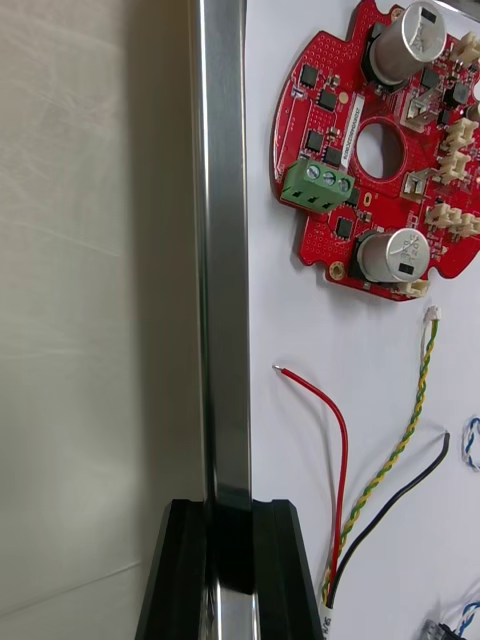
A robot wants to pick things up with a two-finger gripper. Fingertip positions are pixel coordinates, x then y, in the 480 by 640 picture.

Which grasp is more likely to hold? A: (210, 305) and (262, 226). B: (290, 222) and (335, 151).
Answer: B

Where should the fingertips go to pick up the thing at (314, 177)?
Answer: [[299, 228], [326, 145]]

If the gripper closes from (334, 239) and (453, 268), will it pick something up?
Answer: Yes

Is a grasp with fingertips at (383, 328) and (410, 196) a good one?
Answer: Yes

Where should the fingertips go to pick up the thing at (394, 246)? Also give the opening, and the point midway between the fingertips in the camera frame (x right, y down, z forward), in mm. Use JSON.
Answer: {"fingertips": [[381, 310], [416, 216]], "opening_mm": 47, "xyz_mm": [78, -26, 184]}

